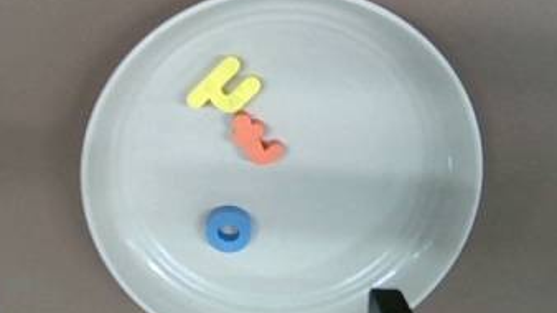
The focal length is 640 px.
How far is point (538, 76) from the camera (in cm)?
32.5
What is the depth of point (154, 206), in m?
0.336
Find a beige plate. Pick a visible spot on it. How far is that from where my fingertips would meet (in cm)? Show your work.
Where the fingertips would meet: at (186, 302), depth ~ 16.4 cm
Beige plate: at (391, 150), depth ~ 32.7 cm
Forward = object depth - fingertip depth = 32.7 - 16.4 = 16.3 cm
Right of the fingertips ~ 9.5 cm
Down from the fingertips ~ -1.8 cm
Straight-line distance = sqrt(forward**2 + right**2 + down**2) = sqrt(16.3**2 + 9.5**2 + (-1.8)**2) = 19.0 cm
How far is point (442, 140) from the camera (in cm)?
31.8
